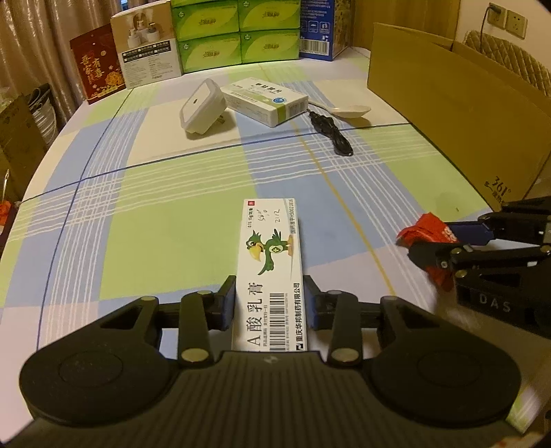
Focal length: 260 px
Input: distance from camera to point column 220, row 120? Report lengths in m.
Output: Around 0.319 m
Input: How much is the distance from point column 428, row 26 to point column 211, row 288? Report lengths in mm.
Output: Around 1026 mm
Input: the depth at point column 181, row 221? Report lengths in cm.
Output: Around 21.5 cm
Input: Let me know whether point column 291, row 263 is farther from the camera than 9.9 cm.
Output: Yes
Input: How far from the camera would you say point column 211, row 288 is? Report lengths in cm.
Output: Around 17.3 cm
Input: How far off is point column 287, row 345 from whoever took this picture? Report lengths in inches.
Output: Around 4.7 in
